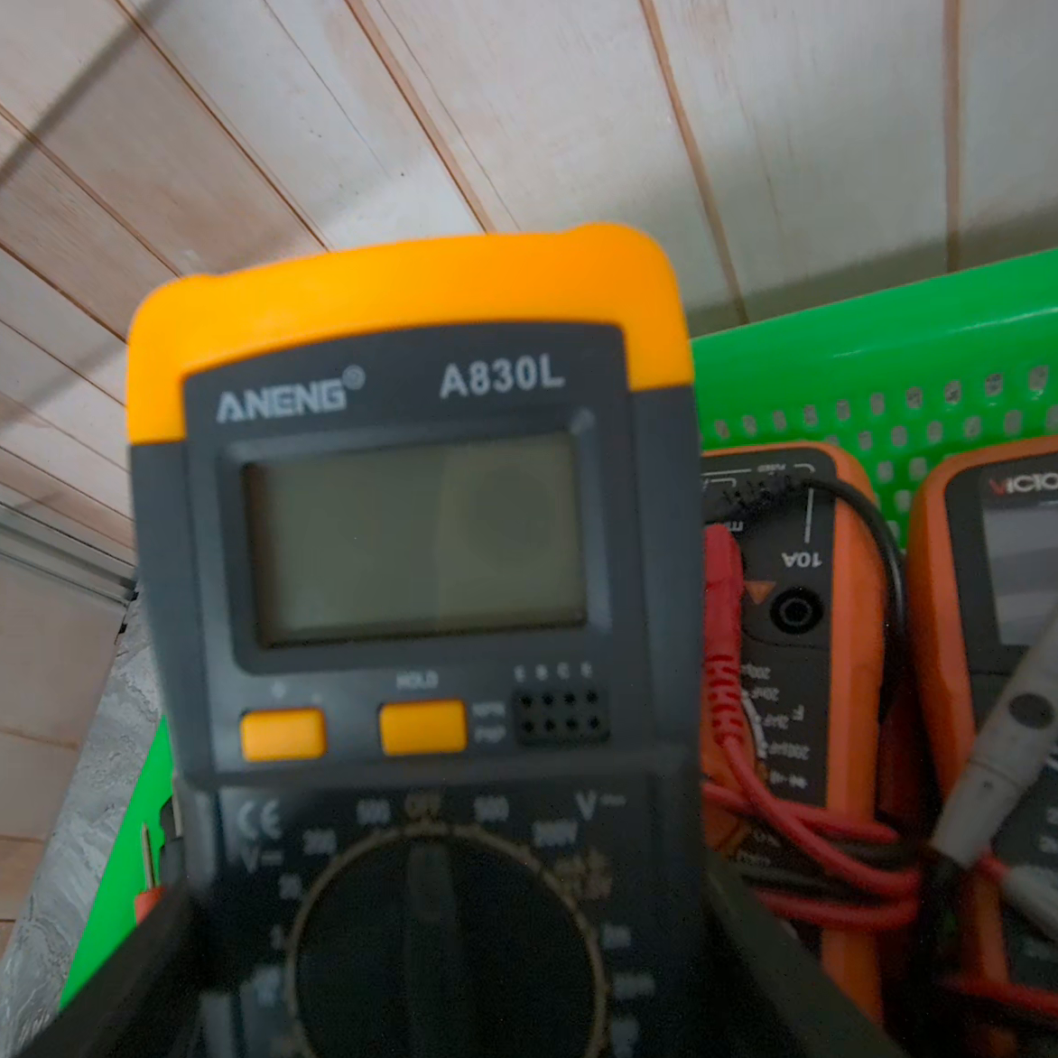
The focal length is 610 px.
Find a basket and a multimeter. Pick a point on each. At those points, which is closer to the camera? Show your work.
Basket: at (1037, 309), depth ≈ 12.4 cm
Multimeter: at (410, 524), depth ≈ 6.5 cm
Comparison: 6.5 < 12.4
Closer: multimeter
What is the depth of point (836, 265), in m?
0.241
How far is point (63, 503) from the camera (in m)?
0.478
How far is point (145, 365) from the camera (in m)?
0.067
